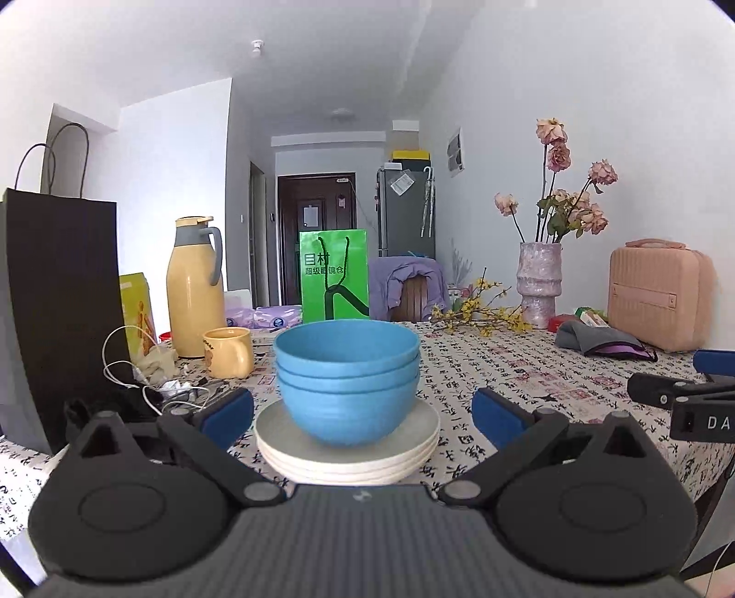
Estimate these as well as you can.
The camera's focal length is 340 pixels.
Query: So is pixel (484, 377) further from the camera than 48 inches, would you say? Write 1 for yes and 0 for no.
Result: 0
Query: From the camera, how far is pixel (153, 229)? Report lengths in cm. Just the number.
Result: 271.0
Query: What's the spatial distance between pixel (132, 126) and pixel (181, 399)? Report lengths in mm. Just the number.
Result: 3532
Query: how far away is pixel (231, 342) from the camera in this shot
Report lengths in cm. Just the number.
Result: 54.9
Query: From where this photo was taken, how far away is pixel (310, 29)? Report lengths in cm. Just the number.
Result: 194.1
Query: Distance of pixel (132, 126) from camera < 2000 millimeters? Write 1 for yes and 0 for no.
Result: 0
